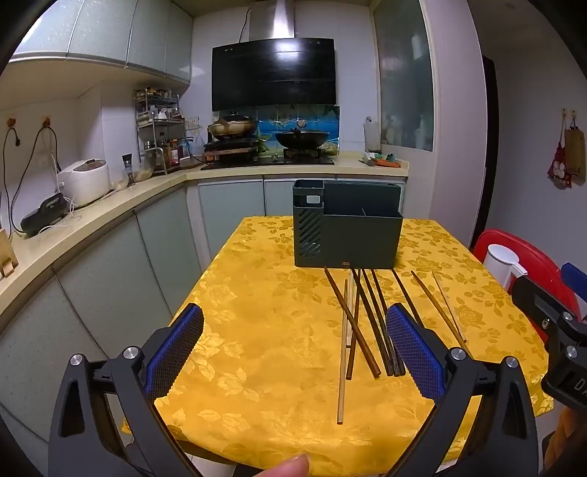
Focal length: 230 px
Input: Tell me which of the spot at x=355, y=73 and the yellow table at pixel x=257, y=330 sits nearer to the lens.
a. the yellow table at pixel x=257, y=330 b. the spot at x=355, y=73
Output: a. the yellow table at pixel x=257, y=330
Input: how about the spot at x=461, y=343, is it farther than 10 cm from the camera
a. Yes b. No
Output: a. Yes
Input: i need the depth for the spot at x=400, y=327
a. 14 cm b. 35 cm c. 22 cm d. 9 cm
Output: d. 9 cm
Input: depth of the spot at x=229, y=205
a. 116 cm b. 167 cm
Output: a. 116 cm
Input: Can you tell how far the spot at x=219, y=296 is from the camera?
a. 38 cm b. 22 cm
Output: a. 38 cm
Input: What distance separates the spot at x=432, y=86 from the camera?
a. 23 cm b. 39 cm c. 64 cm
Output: c. 64 cm
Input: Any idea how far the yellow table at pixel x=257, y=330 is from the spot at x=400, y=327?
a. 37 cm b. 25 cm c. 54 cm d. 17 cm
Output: b. 25 cm
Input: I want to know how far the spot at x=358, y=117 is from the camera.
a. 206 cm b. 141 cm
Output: b. 141 cm
